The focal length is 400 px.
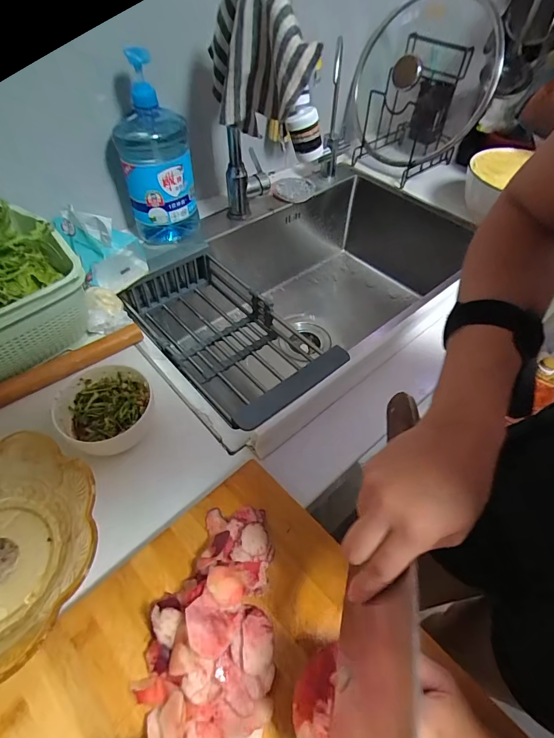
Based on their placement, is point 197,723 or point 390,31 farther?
point 390,31

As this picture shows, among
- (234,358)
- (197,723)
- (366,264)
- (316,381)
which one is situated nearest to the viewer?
(197,723)

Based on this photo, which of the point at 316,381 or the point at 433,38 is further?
the point at 433,38

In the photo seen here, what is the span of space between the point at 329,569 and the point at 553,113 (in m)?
0.855

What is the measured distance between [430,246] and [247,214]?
624 millimetres

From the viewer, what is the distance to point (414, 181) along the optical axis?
0.884 metres

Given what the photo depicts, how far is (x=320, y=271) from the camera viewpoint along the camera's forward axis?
986 mm

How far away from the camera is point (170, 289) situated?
722 mm

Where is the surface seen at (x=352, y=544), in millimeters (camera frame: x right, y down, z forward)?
(50, 117, 263)

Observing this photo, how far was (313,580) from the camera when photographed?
14.36 inches

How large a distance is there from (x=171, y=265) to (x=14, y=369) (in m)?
0.305

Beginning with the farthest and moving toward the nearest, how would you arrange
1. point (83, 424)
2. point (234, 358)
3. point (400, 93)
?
point (400, 93), point (234, 358), point (83, 424)

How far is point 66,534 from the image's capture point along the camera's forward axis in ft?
1.301

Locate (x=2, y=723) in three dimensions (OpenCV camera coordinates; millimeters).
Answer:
(-206, 265, 296)

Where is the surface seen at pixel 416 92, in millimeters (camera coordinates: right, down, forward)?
(289, -573, 820)

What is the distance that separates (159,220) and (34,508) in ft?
1.567

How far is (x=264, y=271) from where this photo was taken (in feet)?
2.989

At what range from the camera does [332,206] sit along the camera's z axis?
0.903 meters

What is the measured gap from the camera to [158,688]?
307 mm

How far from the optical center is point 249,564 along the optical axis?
1.171 ft

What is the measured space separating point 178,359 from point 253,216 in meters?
0.365

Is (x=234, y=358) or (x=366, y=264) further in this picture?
(x=366, y=264)

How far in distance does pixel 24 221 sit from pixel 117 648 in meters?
0.529
